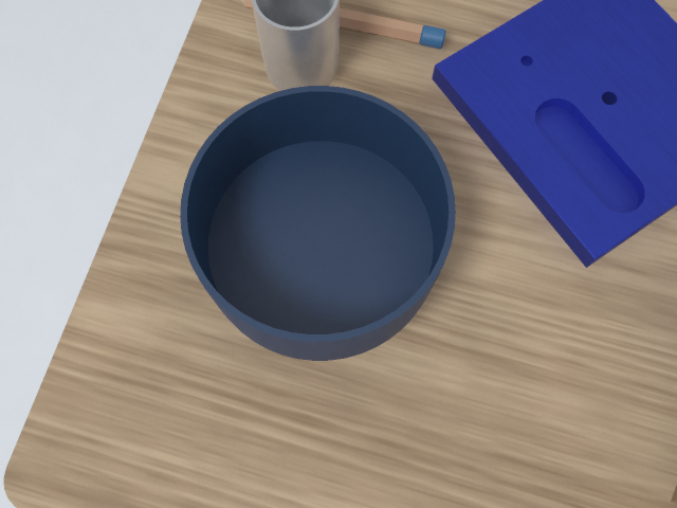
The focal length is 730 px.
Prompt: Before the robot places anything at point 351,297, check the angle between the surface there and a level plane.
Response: 0°

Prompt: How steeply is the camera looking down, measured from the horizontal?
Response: 72°

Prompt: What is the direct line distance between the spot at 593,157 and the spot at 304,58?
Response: 15.4cm

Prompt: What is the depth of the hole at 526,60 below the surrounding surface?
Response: 0.5cm

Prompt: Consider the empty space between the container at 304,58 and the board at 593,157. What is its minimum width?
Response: 5.0cm

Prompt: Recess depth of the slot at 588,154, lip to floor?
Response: 0.8cm

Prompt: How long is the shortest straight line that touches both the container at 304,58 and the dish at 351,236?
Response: 2.4cm

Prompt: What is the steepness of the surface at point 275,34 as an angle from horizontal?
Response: 90°

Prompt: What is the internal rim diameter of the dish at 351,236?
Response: 11.3cm

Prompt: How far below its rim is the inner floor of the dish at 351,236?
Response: 4.7cm

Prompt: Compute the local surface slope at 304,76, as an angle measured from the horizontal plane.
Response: 89°

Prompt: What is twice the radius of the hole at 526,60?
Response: 0.6cm

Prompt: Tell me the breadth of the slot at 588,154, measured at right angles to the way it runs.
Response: 2.4cm

